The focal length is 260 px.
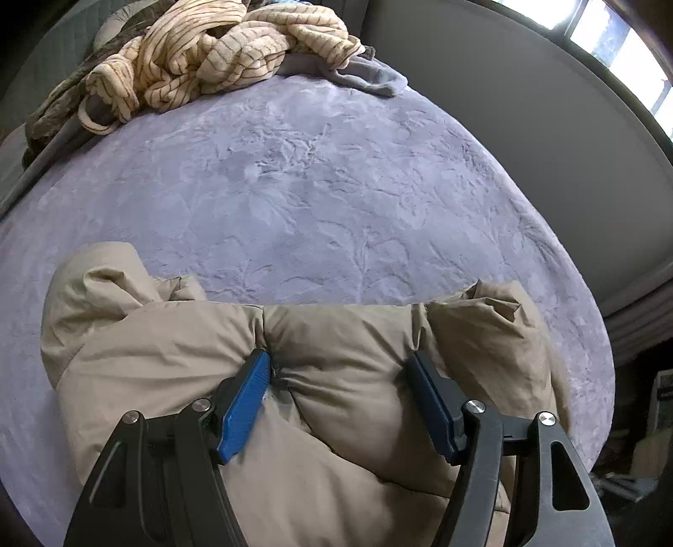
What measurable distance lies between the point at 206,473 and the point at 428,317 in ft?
0.372

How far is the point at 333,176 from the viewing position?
0.254 metres

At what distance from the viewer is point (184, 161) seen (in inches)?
9.51

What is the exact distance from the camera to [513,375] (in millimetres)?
90

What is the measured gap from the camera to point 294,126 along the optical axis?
291mm

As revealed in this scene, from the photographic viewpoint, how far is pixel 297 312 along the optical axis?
123 mm

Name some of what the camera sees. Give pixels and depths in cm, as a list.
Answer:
- lavender embossed blanket [337, 177]: 25.5 cm
- jacket [337, 349]: 11.0 cm

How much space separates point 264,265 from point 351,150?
18.2 cm

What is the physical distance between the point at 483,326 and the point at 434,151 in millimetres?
291

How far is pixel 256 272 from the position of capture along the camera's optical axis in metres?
0.192

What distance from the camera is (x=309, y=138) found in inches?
11.11

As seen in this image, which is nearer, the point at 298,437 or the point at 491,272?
the point at 298,437

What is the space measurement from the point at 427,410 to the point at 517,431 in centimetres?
3.5

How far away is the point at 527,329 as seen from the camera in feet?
0.316

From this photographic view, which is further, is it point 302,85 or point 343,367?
point 302,85

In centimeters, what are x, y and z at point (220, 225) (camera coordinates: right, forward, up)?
(-10.4, 20.9, 5.3)

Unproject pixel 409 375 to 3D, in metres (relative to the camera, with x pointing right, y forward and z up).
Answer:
(0.031, 0.104, -0.039)

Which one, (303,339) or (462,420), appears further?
(303,339)
